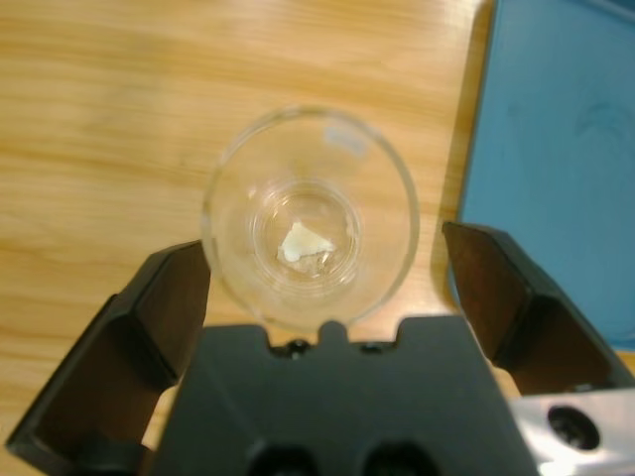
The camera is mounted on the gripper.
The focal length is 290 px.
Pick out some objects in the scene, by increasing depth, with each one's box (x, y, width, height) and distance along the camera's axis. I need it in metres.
clear glass cup: [202, 107, 217, 224]; 0.178 m
blue plastic tray: [459, 0, 176, 350]; 0.190 m

